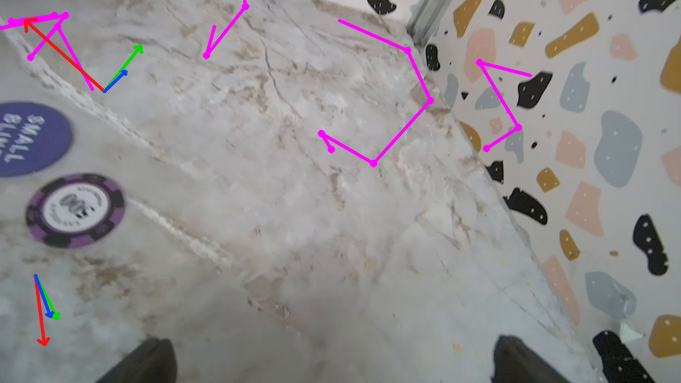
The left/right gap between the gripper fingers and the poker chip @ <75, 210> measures 5 in to the left.
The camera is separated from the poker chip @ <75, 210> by 7 in.
